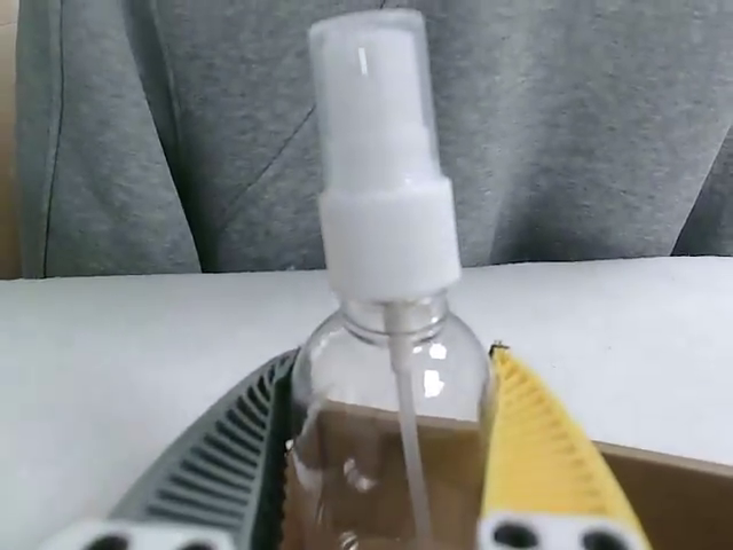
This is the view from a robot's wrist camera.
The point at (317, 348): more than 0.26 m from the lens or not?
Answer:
no
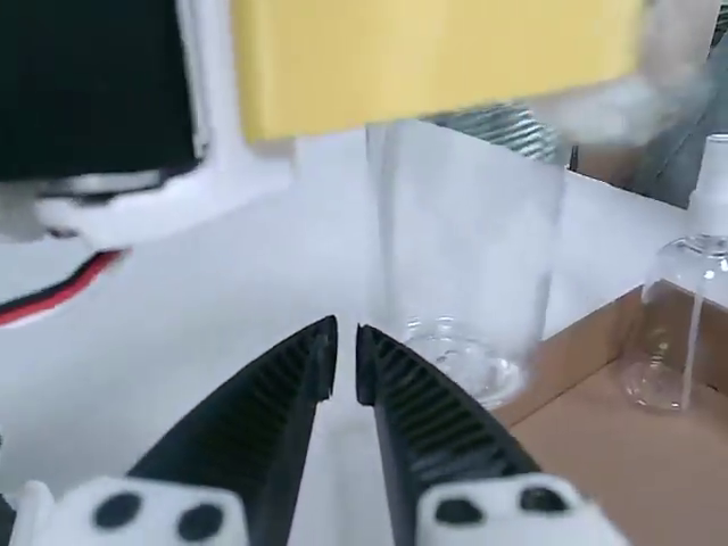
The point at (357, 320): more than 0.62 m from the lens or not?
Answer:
no
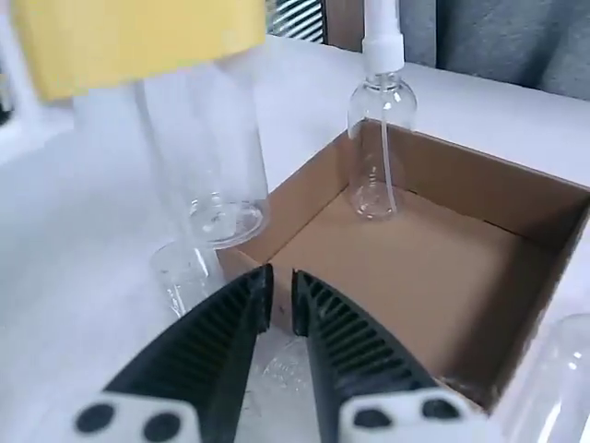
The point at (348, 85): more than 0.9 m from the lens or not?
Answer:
no
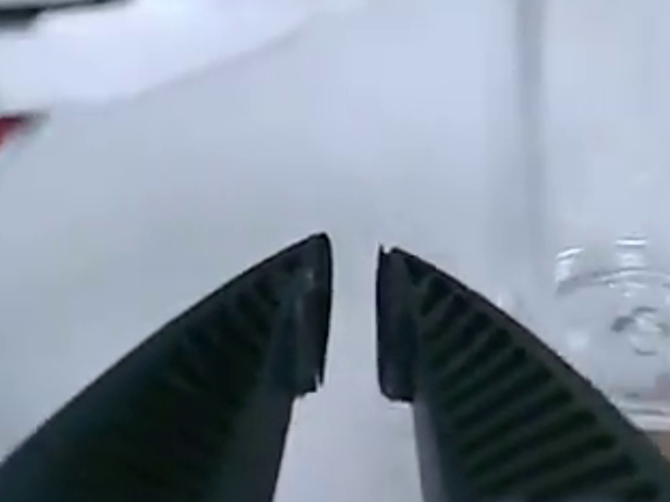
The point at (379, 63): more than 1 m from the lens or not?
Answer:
no
